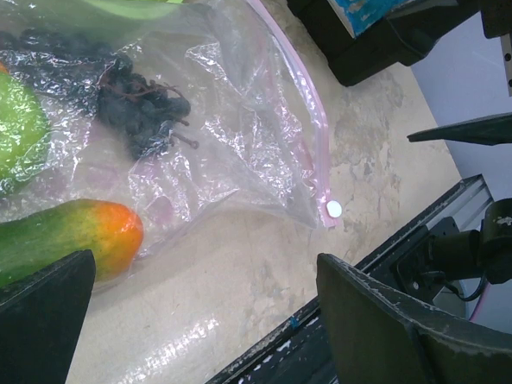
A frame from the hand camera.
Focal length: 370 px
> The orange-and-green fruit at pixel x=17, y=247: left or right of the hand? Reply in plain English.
Measured against the claw, the orange-and-green fruit at pixel x=17, y=247 lies left.
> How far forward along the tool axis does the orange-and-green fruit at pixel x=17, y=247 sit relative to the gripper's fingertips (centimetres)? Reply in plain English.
In the gripper's forward direction, the gap from the tips to the orange-and-green fruit at pixel x=17, y=247 measures 3.3 cm.
